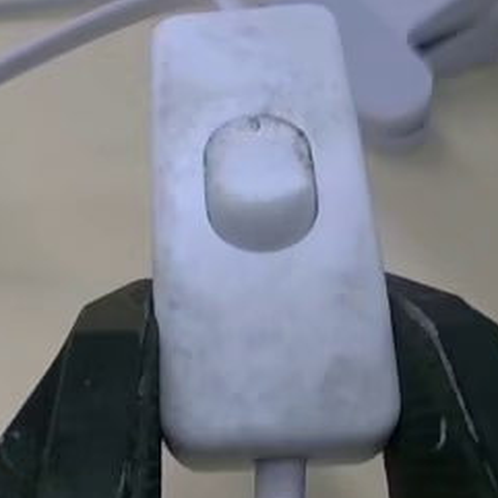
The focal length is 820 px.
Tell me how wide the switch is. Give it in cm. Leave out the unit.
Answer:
1.2
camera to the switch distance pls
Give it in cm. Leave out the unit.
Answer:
8.3
